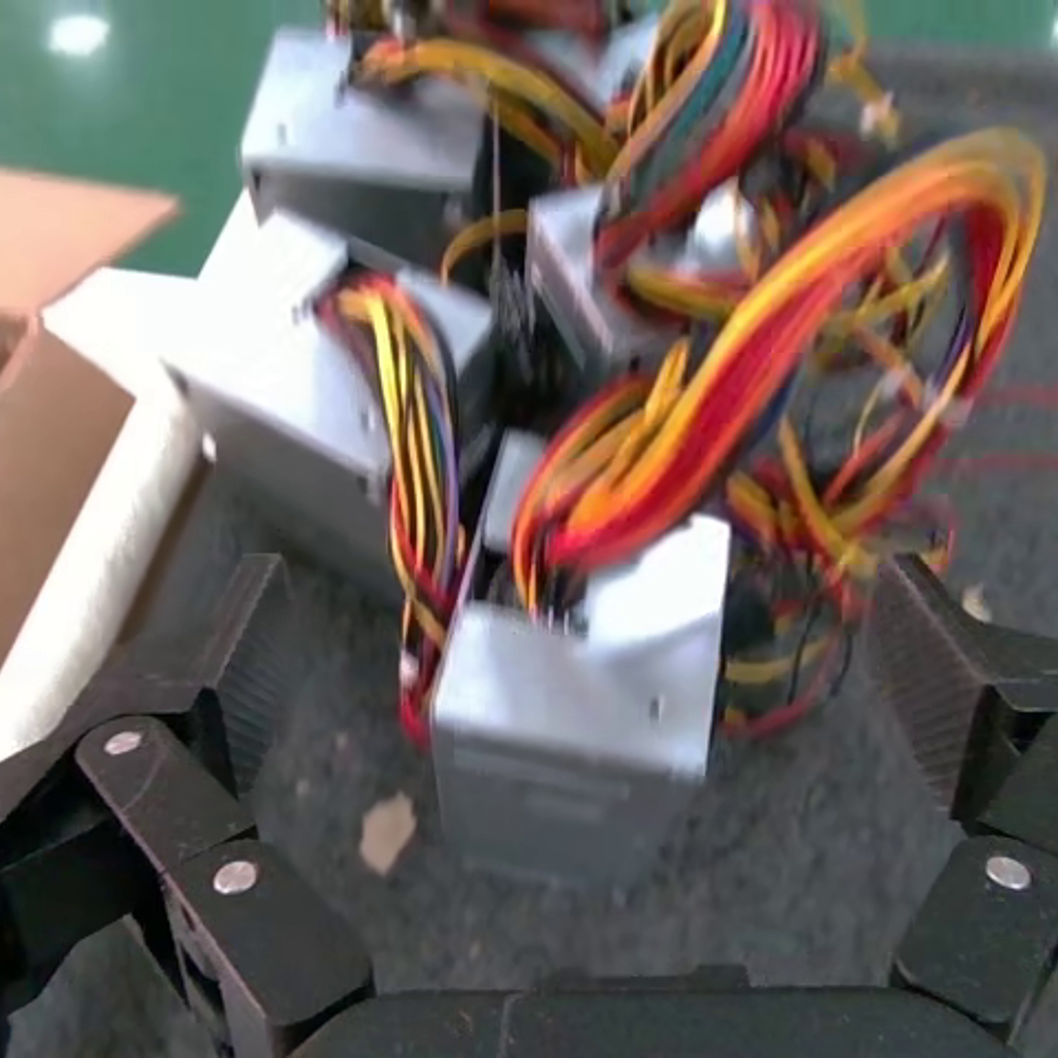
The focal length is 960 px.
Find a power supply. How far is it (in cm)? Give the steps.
Location: (580, 695)
Edge pixels: (442, 680), (712, 706)
Size in the image = √((712 − 442)² + (706 − 680)²) = 271 px
Real size ≈ 6.4 cm
Depth = focal length × real size / size in the image = 960 × 6.4 / 271 = 22.7 cm
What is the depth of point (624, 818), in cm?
25.8
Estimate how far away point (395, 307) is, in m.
0.27
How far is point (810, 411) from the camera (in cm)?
43.1
